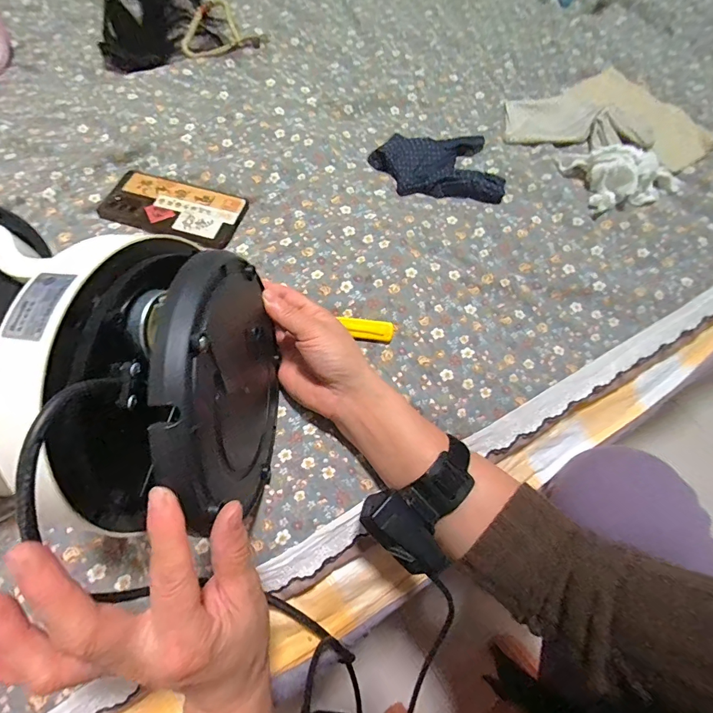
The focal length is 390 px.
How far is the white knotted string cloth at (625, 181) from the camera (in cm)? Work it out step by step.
Edges: (555, 159), (680, 186)
Actual size: about 15.3 cm
Size in the image = sqrt((680 - 555)^2 + (186 - 159)^2) = 128 px
Depth = focal length * actual size / size in the image = 390 * 15.3 / 128 = 46.6 cm
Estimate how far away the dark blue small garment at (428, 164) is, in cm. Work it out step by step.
Edges: (371, 166), (504, 179)
Actual size: about 16.7 cm
Size in the image = sqrt((504 - 371)^2 + (179 - 166)^2) = 134 px
Depth = focal length * actual size / size in the image = 390 * 16.7 / 134 = 48.6 cm
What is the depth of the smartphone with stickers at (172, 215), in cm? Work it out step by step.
Edges: (108, 194), (238, 226)
Actual size: about 16.1 cm
Size in the image = sqrt((238 - 108)^2 + (226 - 194)^2) = 134 px
Depth = focal length * actual size / size in the image = 390 * 16.1 / 134 = 46.9 cm
